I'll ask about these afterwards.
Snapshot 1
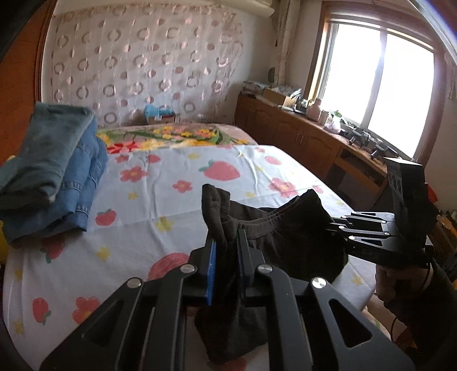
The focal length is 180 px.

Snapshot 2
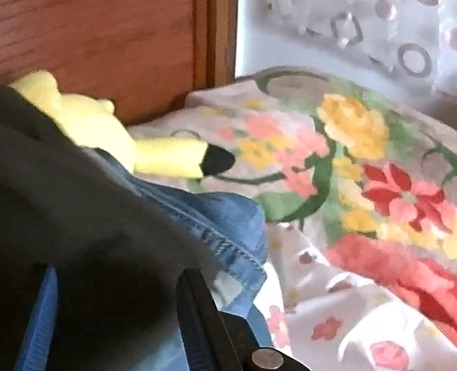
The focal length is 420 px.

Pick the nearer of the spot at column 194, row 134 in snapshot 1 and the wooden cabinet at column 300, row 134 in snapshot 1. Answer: the spot at column 194, row 134 in snapshot 1
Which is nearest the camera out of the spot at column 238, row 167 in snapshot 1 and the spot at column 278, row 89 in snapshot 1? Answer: the spot at column 238, row 167 in snapshot 1
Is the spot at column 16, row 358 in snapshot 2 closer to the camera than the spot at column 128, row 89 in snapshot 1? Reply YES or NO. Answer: YES
